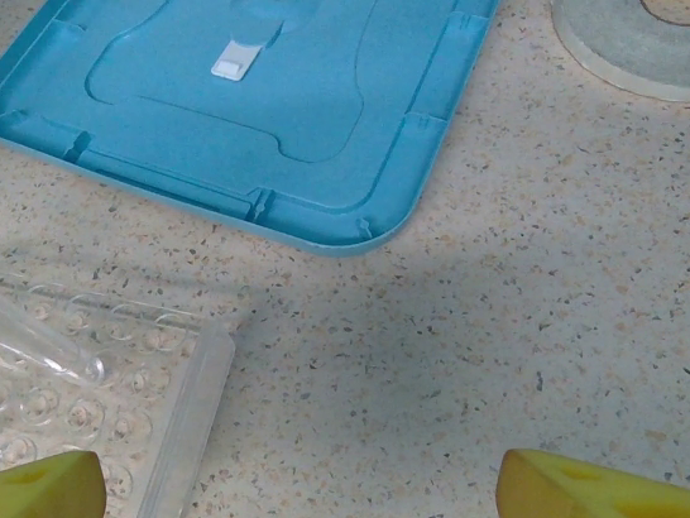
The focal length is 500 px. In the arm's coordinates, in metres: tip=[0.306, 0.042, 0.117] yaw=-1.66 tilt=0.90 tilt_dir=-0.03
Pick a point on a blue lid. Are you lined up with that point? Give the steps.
Blue lid: pixel (283, 111)
Where the gripper would land if lowered vertically: (320, 500)
Gap right in the picture ~ -0.013 m
Gap up in the picture ~ 0.187 m
Picture right, in the arm's axes = (cos(yaw), sin(yaw)) = (cos(-1.66), sin(-1.66)) = (-0.089, -0.996)
Picture up, in the arm's axes = (-sin(yaw), cos(yaw)) = (0.996, -0.089)
Move = gap right * picture right + gap up * picture up = -0.013 * (-0.089, -0.996) + 0.187 * (0.996, -0.089) = (0.187, -0.004) m
New position = tip + move = (0.306, 0.042) + (0.187, -0.004) = (0.493, 0.038) m
Length of the move = sqrt(0.187**2 + (-0.004)**2) = 0.187 m
Lined up (within 0.02 m)? 0.187 >= 0.02, so no
